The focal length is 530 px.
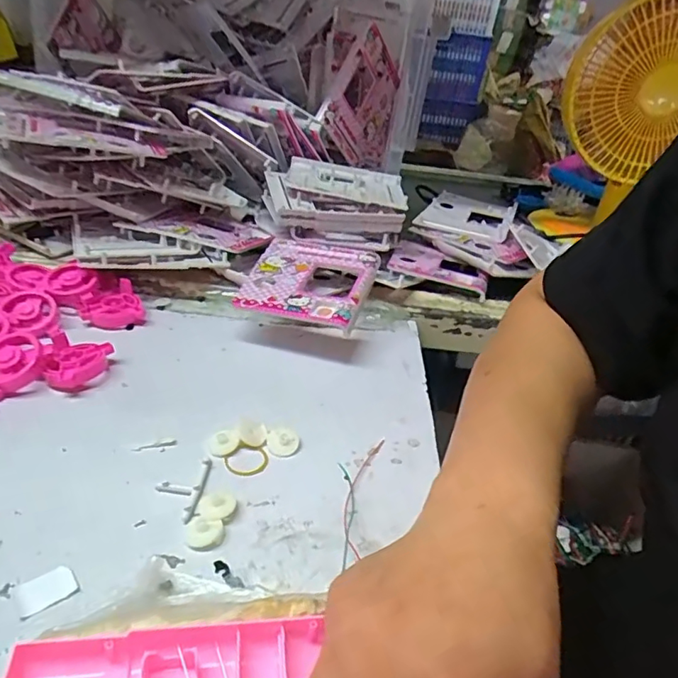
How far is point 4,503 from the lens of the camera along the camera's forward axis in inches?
12.96

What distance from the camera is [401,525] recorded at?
1.113 feet

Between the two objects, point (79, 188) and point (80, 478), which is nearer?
point (80, 478)

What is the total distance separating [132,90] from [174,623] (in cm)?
58.9

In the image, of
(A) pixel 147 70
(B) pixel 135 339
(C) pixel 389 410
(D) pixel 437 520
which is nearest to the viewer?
(D) pixel 437 520

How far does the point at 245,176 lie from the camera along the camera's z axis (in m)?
0.72

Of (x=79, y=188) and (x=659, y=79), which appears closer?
(x=79, y=188)

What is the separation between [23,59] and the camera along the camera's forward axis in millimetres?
1544

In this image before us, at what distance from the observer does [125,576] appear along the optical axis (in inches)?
11.63

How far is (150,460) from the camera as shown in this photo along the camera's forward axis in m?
0.37

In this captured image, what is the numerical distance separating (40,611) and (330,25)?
2.652 ft

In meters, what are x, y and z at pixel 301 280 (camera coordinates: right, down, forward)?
(-0.036, -0.055, 0.506)

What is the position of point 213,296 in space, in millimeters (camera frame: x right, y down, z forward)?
(-130, -44, 554)

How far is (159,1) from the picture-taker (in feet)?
2.34

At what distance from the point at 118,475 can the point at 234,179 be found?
477 mm

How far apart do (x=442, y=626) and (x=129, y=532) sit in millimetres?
217

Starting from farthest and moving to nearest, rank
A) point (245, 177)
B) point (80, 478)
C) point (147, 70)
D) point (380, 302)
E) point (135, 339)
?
point (245, 177)
point (147, 70)
point (380, 302)
point (135, 339)
point (80, 478)

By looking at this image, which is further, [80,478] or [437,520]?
[80,478]

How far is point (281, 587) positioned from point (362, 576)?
0.11m

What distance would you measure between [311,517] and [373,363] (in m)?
0.18

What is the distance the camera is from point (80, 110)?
0.54 m

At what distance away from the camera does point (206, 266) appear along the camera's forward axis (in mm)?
549

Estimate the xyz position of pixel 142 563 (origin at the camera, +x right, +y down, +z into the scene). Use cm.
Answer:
(-11.1, 12.7, 30.2)
